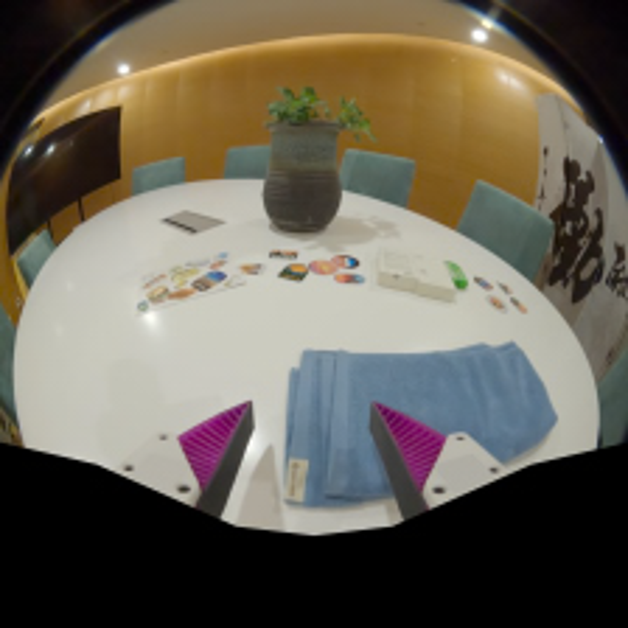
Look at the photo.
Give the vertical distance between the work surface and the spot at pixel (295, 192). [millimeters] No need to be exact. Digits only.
114
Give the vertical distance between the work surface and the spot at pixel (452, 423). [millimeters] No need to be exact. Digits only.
16
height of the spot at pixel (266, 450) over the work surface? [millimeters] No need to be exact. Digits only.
0
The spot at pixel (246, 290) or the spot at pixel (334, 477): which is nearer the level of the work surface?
spot at pixel (246, 290)
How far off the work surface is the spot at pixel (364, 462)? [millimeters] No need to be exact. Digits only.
26
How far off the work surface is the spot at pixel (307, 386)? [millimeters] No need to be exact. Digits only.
18
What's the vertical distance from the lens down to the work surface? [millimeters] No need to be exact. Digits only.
230
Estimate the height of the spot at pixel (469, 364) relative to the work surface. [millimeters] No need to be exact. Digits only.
15
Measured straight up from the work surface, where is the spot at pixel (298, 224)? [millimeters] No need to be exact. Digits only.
34
